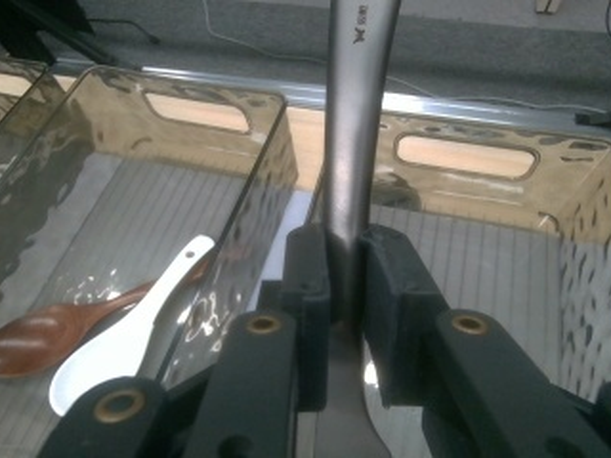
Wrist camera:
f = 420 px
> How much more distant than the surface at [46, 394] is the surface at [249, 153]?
Looks like 6.2 cm.
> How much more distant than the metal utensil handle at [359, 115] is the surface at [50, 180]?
Looks like 23.0 cm.
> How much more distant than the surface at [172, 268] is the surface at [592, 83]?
Looks like 91.6 cm.
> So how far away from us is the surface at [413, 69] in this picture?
The depth is 128.8 cm.
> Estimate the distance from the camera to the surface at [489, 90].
The surface at [489, 90] sits about 121.7 cm away.
